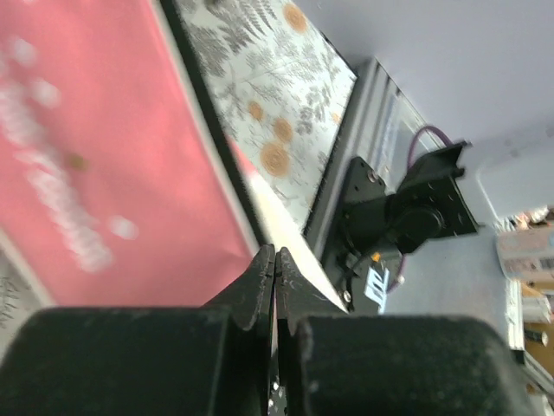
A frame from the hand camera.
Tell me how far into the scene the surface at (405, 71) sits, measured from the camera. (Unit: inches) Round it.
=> It's 22 inches away.
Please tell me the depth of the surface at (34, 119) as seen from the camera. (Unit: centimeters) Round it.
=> That's 15 centimeters.
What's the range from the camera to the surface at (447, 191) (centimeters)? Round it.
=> It's roughly 28 centimeters from the lens.
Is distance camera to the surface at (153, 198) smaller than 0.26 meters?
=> yes
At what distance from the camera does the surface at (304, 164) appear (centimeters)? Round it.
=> 39 centimeters, roughly.
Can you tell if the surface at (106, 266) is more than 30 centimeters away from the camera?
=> no
